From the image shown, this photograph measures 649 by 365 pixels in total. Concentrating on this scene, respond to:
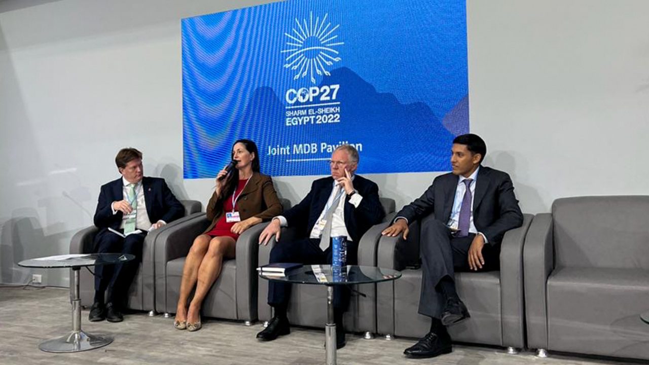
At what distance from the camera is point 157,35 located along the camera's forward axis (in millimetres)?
5254

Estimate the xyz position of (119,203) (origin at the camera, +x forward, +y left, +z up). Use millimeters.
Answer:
(4430, 1640, -165)

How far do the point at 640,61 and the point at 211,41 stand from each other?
345 centimetres

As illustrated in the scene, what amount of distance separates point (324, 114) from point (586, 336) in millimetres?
2548

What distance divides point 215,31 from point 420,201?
253cm

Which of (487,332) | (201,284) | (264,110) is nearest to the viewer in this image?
(487,332)

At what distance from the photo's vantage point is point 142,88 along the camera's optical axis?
533 centimetres

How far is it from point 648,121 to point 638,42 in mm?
535

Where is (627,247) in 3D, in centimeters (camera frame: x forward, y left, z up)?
(342, -188, -40)

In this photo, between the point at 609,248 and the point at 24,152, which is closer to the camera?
the point at 609,248

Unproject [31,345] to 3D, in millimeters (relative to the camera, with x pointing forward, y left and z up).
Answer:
(3449, 1831, -1021)

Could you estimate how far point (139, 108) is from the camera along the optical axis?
534 cm

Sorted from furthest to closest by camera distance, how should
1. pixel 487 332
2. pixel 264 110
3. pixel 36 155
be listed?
pixel 36 155 → pixel 264 110 → pixel 487 332

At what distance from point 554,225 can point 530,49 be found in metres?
1.27

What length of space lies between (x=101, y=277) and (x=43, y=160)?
2.25m

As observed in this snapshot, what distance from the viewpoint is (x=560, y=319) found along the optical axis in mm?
3033

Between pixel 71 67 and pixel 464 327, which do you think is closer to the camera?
pixel 464 327

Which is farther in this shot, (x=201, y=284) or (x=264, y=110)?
(x=264, y=110)

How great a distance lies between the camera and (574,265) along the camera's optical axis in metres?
3.53

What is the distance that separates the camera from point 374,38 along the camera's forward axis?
174 inches

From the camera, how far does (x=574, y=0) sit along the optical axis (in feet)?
12.6

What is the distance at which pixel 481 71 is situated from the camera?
407 centimetres

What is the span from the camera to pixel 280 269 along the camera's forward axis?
8.93ft
